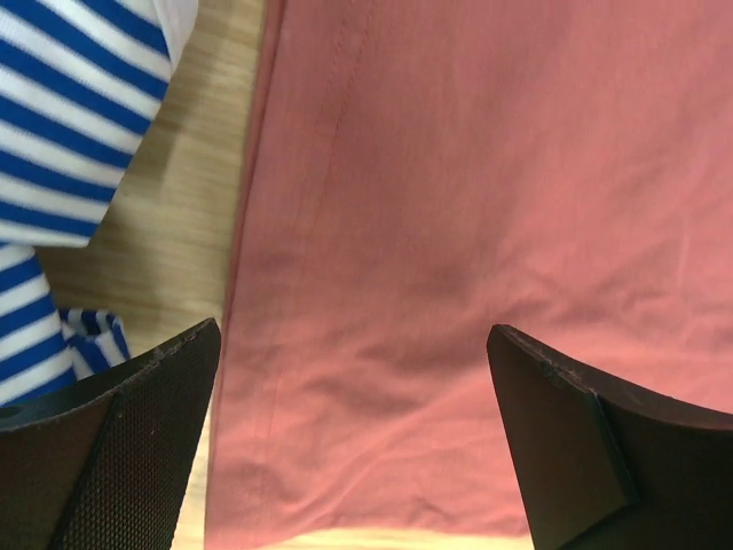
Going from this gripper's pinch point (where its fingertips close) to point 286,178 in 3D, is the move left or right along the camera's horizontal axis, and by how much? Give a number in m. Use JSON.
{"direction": "left", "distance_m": 0.022}

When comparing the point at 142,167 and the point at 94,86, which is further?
the point at 142,167

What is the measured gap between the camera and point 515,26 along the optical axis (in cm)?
13.1

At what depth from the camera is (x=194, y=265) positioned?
14.7 cm

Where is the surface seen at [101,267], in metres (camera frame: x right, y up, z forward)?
(-0.085, 0.003, 0.142)

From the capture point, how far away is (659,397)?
3.39 inches

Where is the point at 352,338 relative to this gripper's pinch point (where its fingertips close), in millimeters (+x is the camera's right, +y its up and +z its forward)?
(-2, -5, 20)

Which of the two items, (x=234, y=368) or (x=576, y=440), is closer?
(x=576, y=440)

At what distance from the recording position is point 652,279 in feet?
0.597

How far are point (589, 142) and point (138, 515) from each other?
16.6cm

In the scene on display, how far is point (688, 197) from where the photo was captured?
168 mm

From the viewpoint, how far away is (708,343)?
0.204 meters

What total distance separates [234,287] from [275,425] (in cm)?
6.4

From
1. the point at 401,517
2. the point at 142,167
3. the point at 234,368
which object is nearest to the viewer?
the point at 142,167

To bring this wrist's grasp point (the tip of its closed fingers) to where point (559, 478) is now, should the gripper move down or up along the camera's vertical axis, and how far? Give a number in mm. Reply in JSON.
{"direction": "down", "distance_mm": 26}

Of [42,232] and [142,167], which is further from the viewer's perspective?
[142,167]

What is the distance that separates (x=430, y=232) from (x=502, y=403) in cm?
6.1

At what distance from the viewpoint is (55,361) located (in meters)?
0.112

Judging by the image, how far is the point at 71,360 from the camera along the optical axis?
0.118 meters

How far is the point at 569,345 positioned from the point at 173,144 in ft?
0.553

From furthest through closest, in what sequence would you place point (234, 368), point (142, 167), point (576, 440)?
1. point (234, 368)
2. point (142, 167)
3. point (576, 440)

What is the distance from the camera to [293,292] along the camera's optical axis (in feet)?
0.516

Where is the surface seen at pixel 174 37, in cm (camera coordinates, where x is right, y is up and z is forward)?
(-4.4, 5.4, 10.1)

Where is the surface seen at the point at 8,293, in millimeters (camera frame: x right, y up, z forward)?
(-84, -4, 104)

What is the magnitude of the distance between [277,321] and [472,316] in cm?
7.4

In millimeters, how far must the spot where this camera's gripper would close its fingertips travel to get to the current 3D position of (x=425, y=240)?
40

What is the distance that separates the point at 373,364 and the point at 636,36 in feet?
0.464
